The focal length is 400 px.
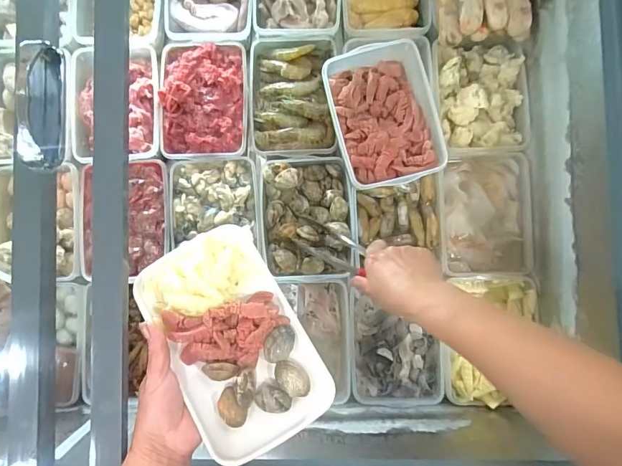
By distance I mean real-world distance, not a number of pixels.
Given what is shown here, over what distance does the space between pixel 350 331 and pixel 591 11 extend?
1.547ft

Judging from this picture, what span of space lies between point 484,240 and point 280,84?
368mm

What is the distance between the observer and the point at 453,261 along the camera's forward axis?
0.62 meters

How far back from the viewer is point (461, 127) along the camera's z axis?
595 mm

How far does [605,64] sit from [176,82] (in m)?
0.51

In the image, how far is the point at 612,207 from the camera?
0.45 metres

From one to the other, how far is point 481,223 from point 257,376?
0.40 m

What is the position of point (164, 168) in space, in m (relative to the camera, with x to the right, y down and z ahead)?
(-0.218, -0.096, 0.582)

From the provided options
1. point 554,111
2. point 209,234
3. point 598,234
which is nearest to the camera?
point 209,234

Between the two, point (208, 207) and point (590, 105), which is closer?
point (590, 105)

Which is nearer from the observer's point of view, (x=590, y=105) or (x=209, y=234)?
(x=209, y=234)

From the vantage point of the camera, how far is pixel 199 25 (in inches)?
23.07

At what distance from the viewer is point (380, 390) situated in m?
0.59

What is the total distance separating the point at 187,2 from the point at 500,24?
0.44m

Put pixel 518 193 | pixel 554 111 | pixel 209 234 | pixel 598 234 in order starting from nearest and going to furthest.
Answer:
pixel 209 234
pixel 598 234
pixel 554 111
pixel 518 193

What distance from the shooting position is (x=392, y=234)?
0.61m

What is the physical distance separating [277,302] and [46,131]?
0.915ft

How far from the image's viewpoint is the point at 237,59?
59.2 centimetres

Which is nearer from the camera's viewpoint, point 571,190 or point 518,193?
point 571,190

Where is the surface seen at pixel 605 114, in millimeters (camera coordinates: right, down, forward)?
(308, -125, 450)

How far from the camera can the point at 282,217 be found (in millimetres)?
600

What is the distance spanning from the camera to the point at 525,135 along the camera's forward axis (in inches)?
23.41

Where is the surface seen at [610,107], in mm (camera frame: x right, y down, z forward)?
(310, -131, 447)
